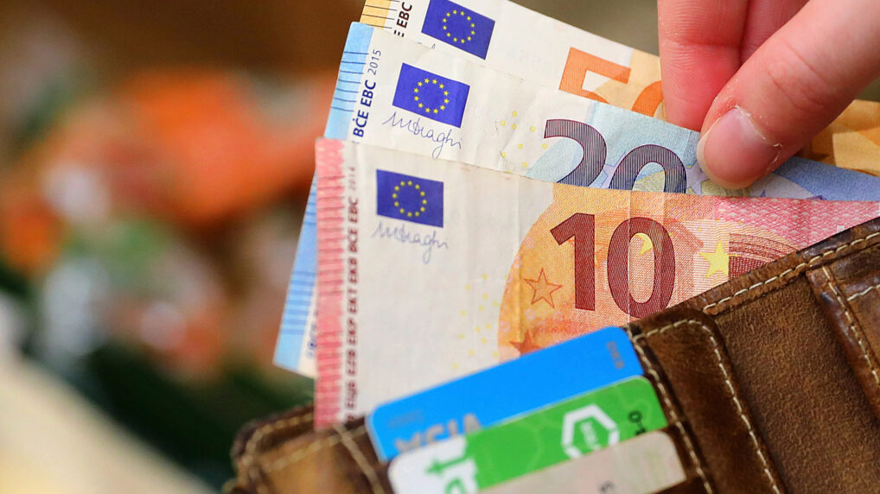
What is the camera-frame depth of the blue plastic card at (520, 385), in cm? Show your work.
Opposite edges: (371, 435), (632, 347)
Real size across the view ≈ 5.2 cm
Size in the image = √((632 - 371)² + (435 - 347)²) = 275 px
Focal length ≈ 2480 px
Distance from the camera = focal length · real size / size in the image = 2480 · 5.2 / 275 = 46.9 cm
